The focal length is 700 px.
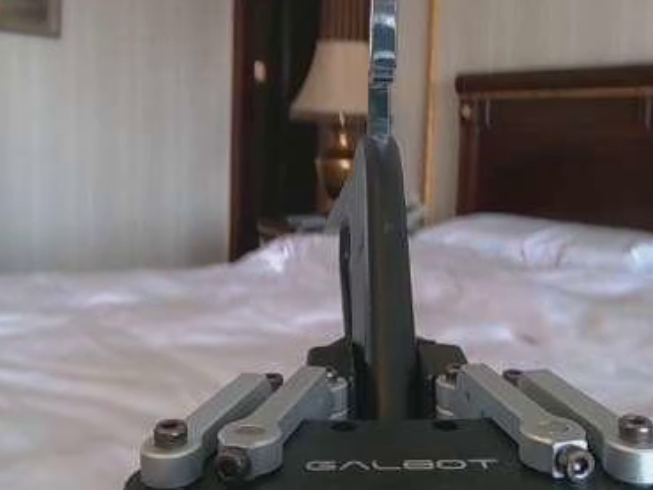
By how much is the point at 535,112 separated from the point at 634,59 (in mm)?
371

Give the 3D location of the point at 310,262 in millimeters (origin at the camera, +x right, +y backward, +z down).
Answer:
(-42, -1860, 45)

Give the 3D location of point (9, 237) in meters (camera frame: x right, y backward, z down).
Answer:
(-1.545, -3.430, -0.037)

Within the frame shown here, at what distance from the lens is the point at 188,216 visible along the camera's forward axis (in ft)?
13.158

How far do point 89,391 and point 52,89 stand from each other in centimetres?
289.4

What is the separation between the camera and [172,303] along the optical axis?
1.426 meters

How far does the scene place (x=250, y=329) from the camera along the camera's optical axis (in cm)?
126.1

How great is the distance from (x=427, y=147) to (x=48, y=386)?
2159 millimetres

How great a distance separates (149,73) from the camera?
12.265ft

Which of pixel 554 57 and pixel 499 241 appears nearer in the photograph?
pixel 499 241

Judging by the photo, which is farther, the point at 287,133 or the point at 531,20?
the point at 287,133

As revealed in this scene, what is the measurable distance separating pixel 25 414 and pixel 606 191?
1901 millimetres

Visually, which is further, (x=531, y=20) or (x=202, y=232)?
(x=202, y=232)

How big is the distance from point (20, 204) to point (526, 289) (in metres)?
2.830

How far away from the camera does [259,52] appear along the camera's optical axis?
396.4 cm

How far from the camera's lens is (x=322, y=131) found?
323.4cm

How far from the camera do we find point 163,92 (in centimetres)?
380.5

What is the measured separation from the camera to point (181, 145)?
12.864ft

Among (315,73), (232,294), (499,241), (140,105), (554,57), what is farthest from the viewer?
(140,105)

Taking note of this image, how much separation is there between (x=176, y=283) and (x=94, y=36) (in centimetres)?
239.0

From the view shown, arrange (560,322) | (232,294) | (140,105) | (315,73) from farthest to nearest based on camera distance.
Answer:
(140,105) → (315,73) → (232,294) → (560,322)

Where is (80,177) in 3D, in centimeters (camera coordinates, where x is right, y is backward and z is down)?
(-126.6, -360.0, -34.9)

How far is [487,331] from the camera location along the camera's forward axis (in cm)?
123.5
